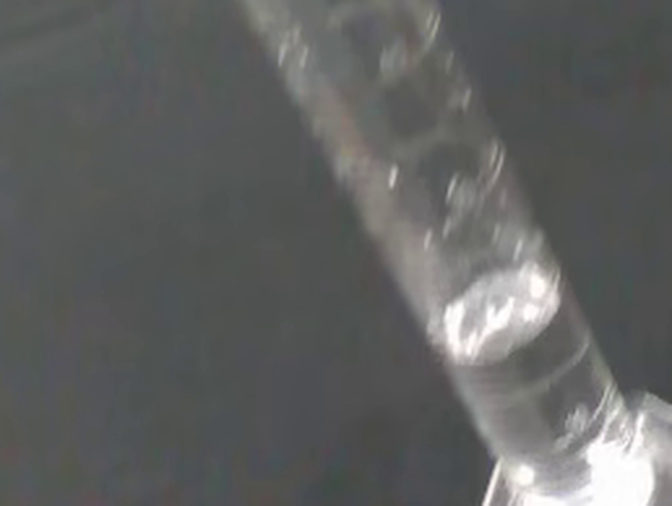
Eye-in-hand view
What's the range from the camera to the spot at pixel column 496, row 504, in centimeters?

33.1 centimeters.

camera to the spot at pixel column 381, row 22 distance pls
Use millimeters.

234 millimeters.

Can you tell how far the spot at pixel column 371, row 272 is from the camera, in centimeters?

41.4 centimeters.

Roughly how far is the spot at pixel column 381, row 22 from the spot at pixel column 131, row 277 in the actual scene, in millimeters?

238 millimeters.

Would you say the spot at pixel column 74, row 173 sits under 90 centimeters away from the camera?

Yes.

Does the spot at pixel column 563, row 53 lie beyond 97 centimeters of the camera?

No.

